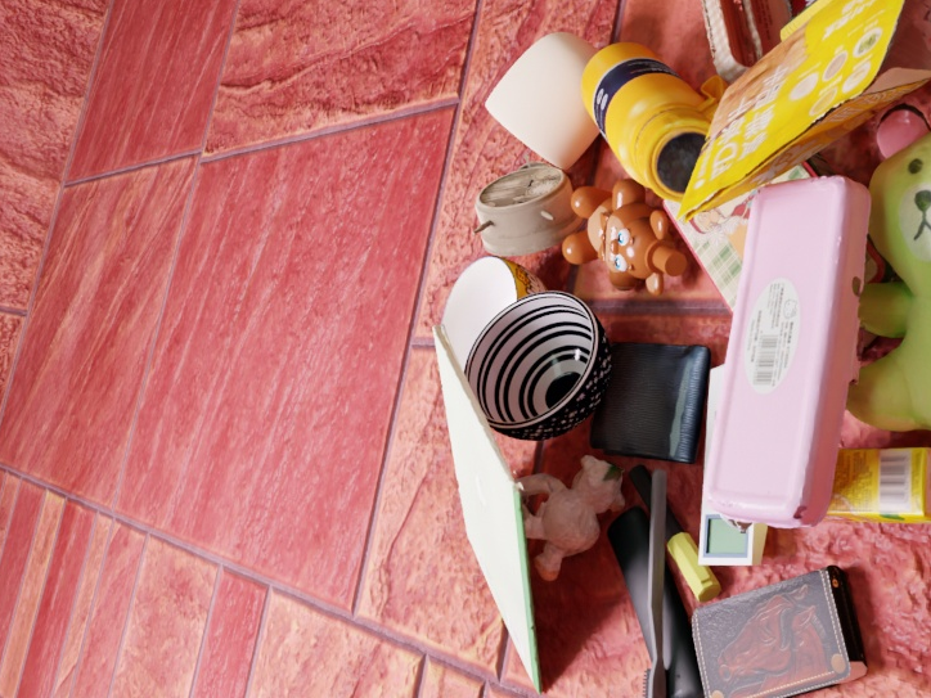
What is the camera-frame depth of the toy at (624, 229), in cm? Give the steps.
Edge pixels: (561, 253), (685, 254)
Physical size across the view ~ 9.8 cm
Apparent size = sqrt((685 - 561)**2 + (254 - 253)**2) = 124 px
Focal length ~ 1180 px
Depth = focal length * physical size / apparent size = 1180 * 9.8 / 124 = 93.3 cm
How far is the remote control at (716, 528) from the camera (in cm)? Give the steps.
Edge pixels: (726, 366), (714, 566)
Physical size across the view ~ 14.0 cm
Apparent size = sqrt((726 - 714)**2 + (566 - 366)**2) = 200 px
Depth = focal length * physical size / apparent size = 1180 * 14.0 / 200 = 82.6 cm
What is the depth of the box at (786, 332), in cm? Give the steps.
Edge pixels: (825, 176), (759, 524)
Physical size across the view ~ 20.8 cm
Apparent size = sqrt((825 - 759)**2 + (524 - 176)**2) = 354 px
Depth = focal length * physical size / apparent size = 1180 * 20.8 / 354 = 69.3 cm
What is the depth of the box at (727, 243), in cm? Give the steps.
Edge pixels: (664, 203), (874, 339)
Physical size across the view ~ 17.7 cm
Apparent size = sqrt((874 - 664)**2 + (339 - 203)**2) = 250 px
Depth = focal length * physical size / apparent size = 1180 * 17.7 / 250 = 83.5 cm
